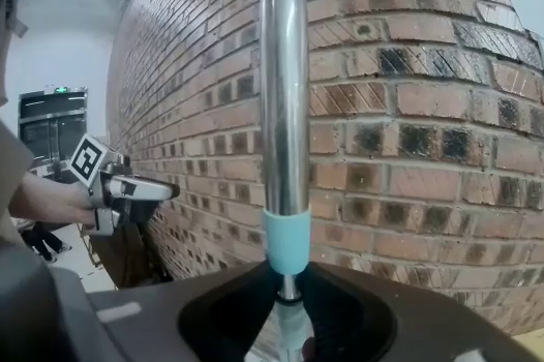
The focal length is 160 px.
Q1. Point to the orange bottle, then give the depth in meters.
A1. No orange bottle visible

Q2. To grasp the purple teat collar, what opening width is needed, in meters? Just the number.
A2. Purple teat collar not visible

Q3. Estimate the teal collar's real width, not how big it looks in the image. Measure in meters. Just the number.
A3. 0.025

